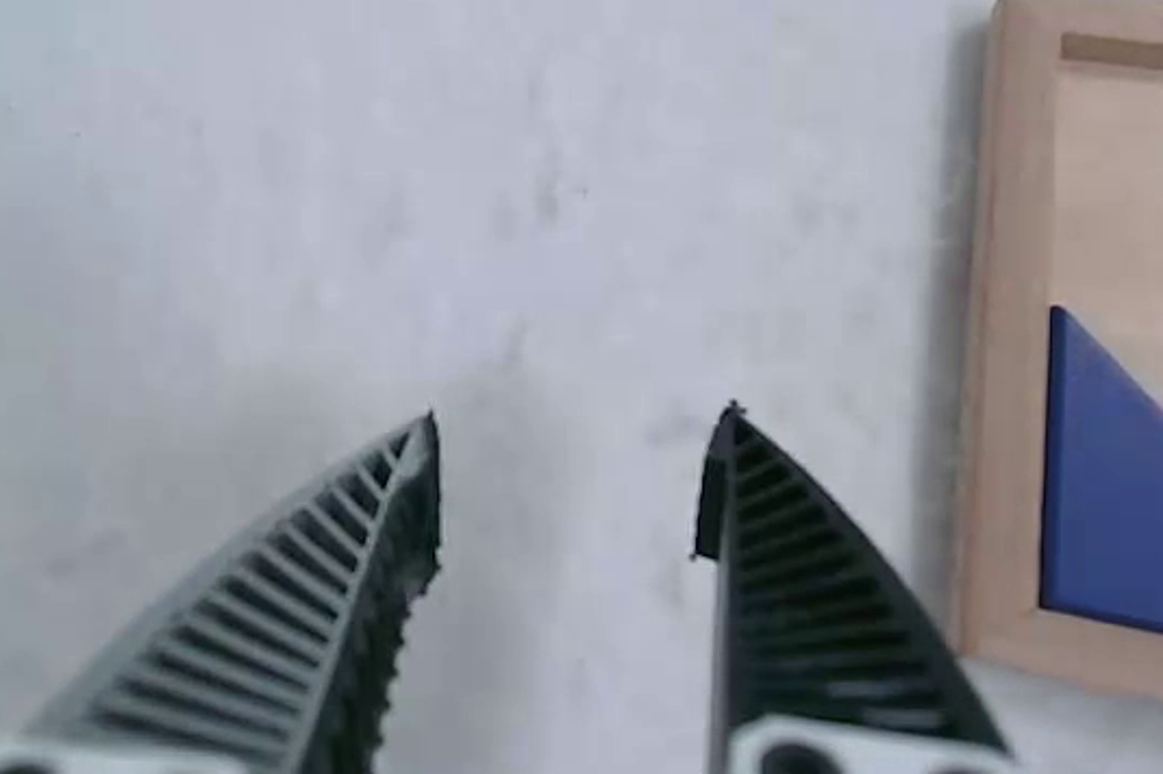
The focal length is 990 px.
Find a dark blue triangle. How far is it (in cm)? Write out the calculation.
Position in the image: (1114, 483)
Endpoints: (1114, 357), (1114, 622)
Span in the image = 622 − 357 = 265 px
Real span ≈ 3.8 cm
Depth = focal length × real span / span in the image = 990 × 3.8 / 265 = 14.2 cm
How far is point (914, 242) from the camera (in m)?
0.162
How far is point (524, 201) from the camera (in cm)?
17.1
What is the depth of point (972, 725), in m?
0.083
